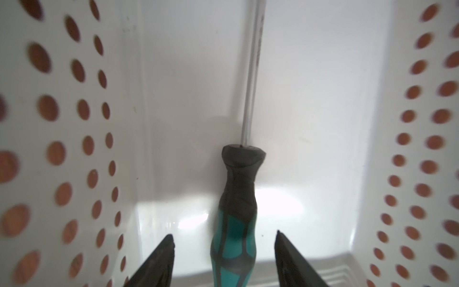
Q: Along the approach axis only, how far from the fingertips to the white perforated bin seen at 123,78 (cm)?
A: 5.3 centimeters
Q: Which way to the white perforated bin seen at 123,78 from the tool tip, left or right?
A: Left
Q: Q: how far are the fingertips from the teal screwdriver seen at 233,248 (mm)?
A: 10 millimeters
